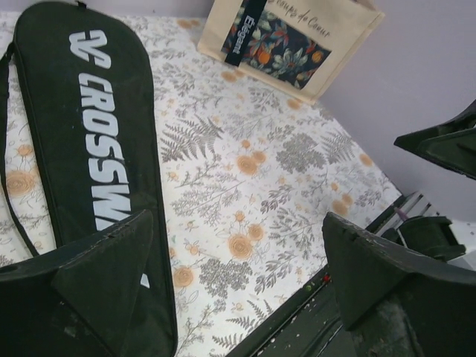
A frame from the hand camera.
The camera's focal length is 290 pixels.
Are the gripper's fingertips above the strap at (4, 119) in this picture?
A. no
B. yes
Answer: A
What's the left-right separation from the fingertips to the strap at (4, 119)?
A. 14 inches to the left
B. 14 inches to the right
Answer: A
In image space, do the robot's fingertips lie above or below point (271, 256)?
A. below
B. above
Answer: B
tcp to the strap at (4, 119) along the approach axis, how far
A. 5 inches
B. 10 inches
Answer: B
